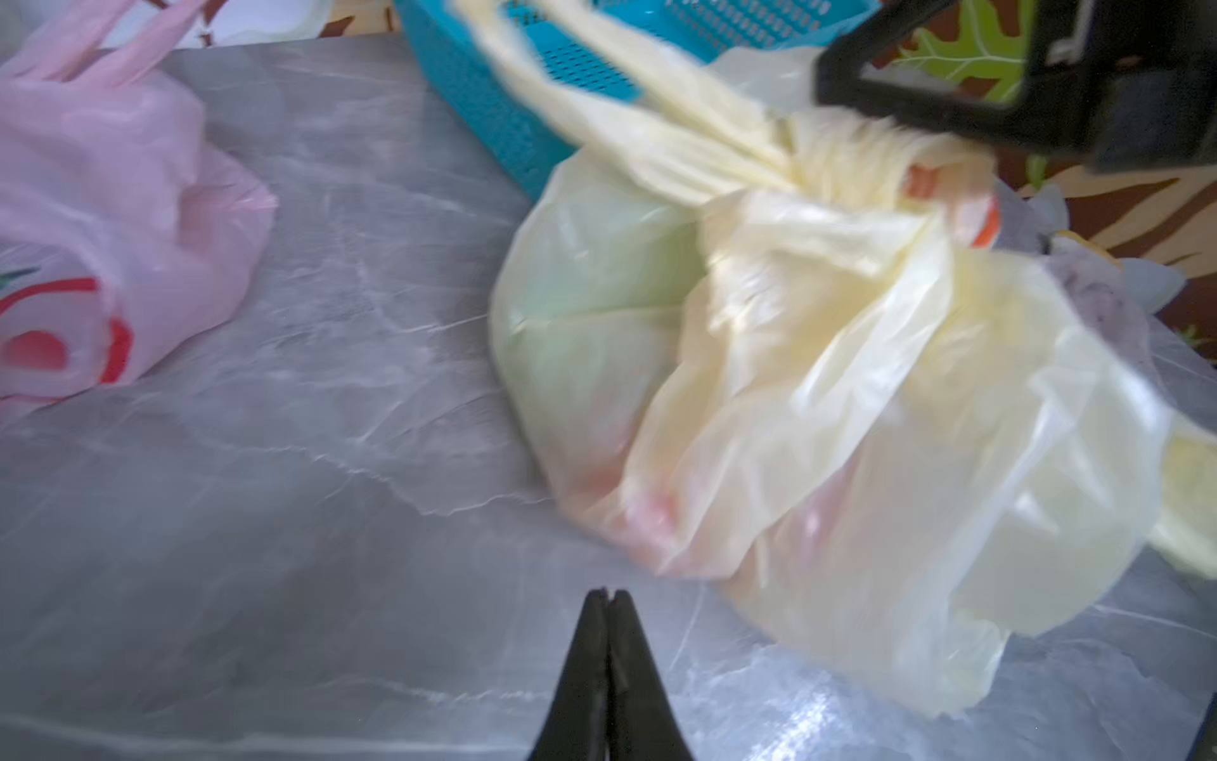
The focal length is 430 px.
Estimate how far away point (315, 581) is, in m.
0.196
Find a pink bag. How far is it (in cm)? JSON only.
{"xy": [137, 217], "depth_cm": 17.1}
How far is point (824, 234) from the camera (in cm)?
11.8
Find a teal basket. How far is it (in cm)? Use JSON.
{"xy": [707, 27], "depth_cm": 44.8}
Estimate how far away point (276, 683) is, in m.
0.178
